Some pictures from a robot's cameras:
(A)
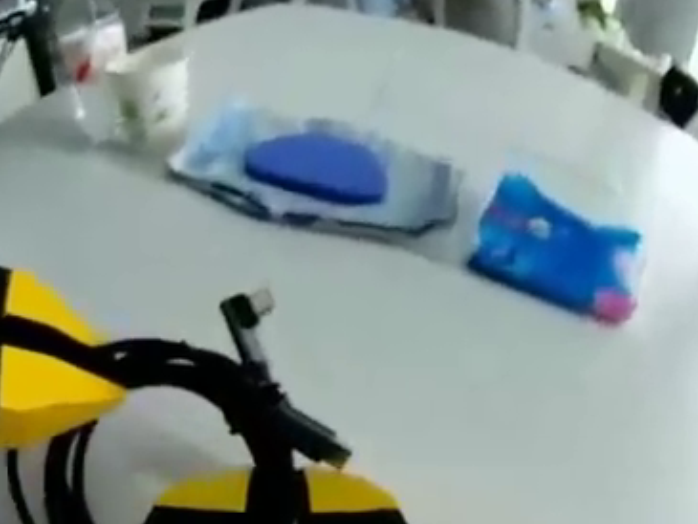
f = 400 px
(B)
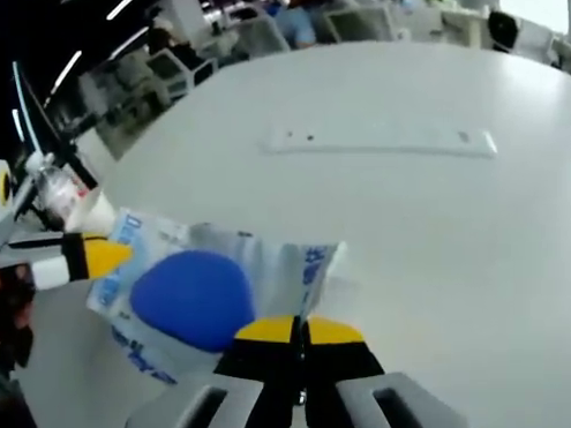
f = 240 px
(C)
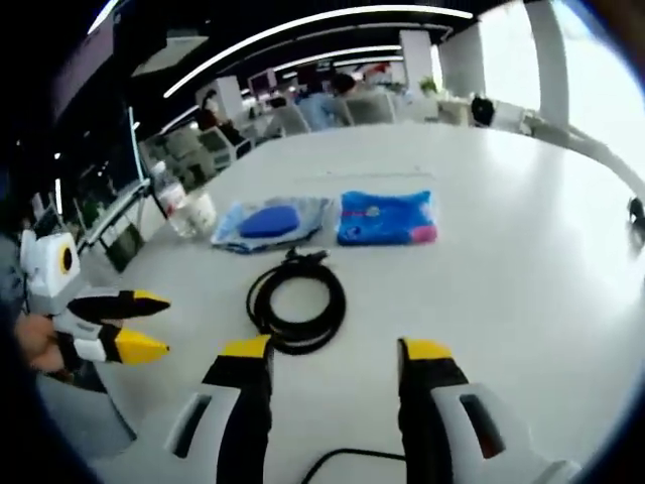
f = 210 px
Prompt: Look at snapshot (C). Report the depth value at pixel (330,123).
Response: approximately 180.9 cm

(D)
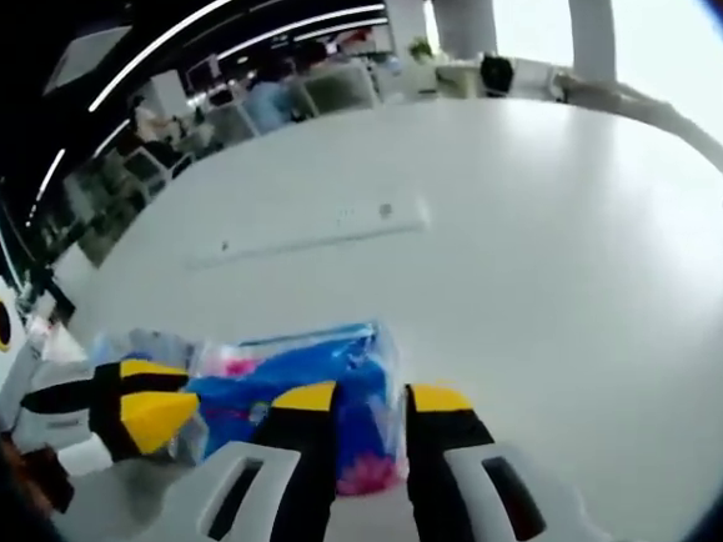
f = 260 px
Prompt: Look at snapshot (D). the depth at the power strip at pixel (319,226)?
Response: approximately 28.2 cm

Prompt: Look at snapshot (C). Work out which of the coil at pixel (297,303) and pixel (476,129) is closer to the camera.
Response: the coil at pixel (297,303)

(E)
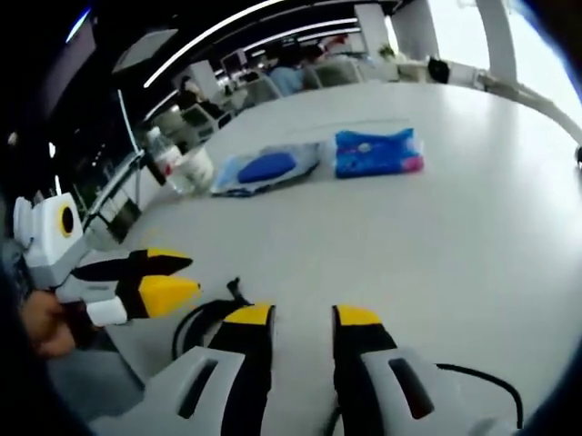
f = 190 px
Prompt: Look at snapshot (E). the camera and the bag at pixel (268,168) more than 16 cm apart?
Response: yes

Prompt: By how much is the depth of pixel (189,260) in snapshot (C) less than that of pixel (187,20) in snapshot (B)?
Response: 349.3 cm

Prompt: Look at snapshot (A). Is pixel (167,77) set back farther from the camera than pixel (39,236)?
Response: yes

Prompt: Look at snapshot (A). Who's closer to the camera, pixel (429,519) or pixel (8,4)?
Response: pixel (429,519)

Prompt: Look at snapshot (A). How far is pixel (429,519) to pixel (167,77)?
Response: approximately 33.4 cm

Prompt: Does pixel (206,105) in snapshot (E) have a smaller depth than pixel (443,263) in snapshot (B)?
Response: no

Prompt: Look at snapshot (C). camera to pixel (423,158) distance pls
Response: approximately 46.3 cm

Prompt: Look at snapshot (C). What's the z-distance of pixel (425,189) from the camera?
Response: approximately 35.3 cm

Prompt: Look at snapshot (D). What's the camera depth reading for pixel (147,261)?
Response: approximately 34.4 cm

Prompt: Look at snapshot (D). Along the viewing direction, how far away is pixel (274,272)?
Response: approximately 24.6 cm

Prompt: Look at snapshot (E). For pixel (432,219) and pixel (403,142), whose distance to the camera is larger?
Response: pixel (403,142)

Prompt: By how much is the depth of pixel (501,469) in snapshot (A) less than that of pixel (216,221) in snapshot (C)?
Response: 21.7 cm

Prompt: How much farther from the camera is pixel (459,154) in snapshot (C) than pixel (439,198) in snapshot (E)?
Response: 27.8 cm

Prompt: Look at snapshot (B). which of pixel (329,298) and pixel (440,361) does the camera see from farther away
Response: pixel (329,298)

